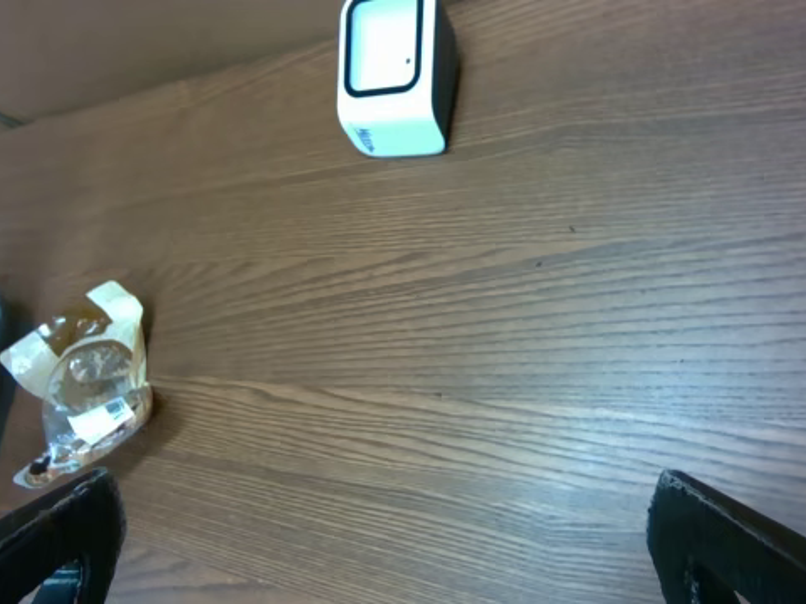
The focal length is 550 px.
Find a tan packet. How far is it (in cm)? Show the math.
Pixel: (76, 361)
Edges: (27, 390), (144, 377)
Size in pixels = √((144 - 27)² + (390 - 377)²) = 118 px
True size ≈ 11.1 cm
Distance from the camera = focal length × true size / size in pixels = 550 × 11.1 / 118 = 51.7 cm
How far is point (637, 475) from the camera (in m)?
0.344
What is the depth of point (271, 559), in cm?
44.8
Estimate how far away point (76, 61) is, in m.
0.710
